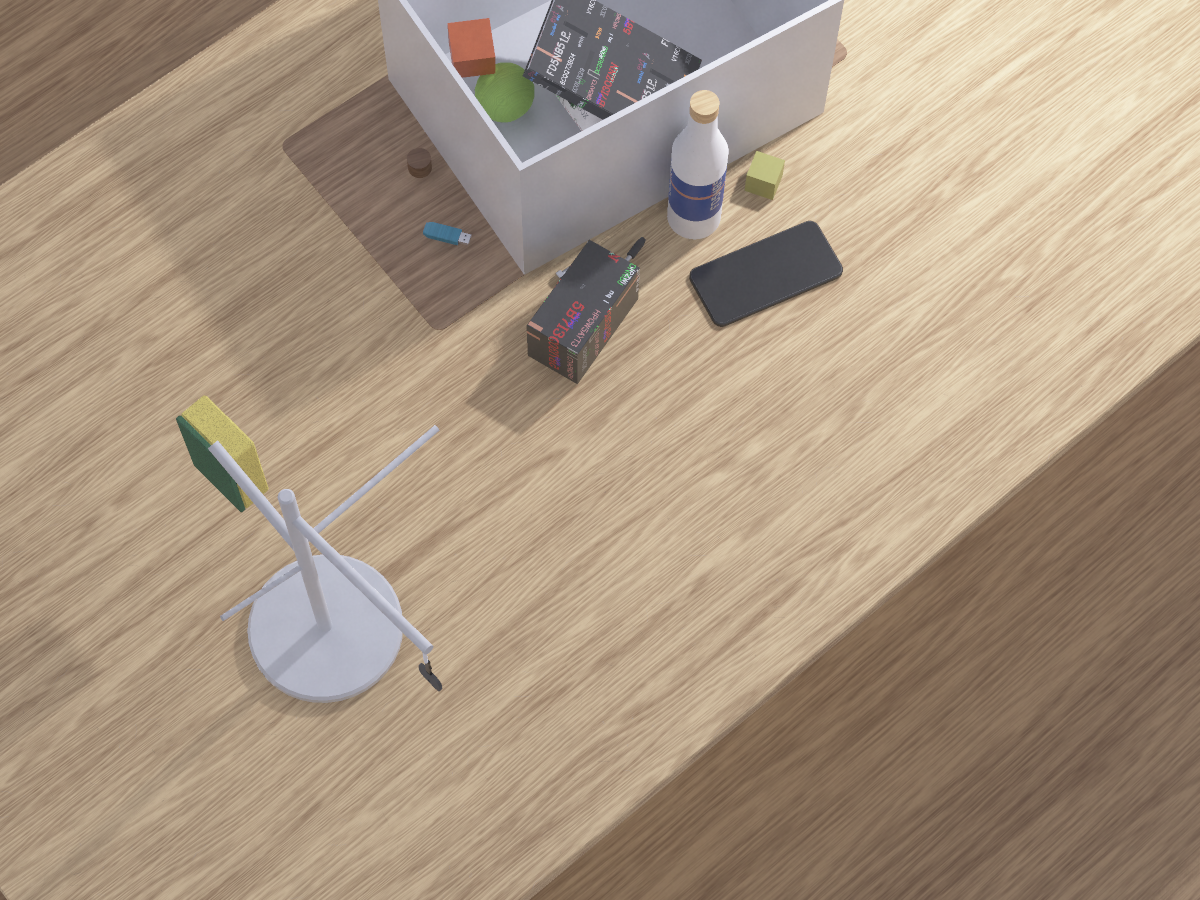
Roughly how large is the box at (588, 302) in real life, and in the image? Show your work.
Real size ≈ 14.0 cm
Endpoints: (545, 364), (621, 257)
Size in pixels = sqrt((621 - 545)^2 + (364 - 257)^2) = 131 px
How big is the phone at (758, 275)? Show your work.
Real size ≈ 15.9 cm
Endpoints: (701, 300), (830, 246)
Size in pixels = sqrt((830 - 701)^2 + (300 - 246)^2) = 140 px
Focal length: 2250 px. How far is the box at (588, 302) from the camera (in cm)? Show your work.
Distance = focal length * real size / size in pixels = 2250 * 14.0 / 131 = 240.5 cm
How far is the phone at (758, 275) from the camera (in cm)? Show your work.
Distance = focal length * real size / size in pixels = 2250 * 15.9 / 140 = 255.5 cm
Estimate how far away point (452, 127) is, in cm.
243.5
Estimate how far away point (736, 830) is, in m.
2.916
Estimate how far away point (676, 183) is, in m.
2.417
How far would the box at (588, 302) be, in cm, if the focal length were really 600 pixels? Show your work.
Distance = focal length * real size / size in pixels = 600 * 14.0 / 131 = 64.1 cm
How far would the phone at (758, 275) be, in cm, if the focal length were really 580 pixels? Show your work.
Distance = focal length * real size / size in pixels = 580 * 15.9 / 140 = 65.9 cm
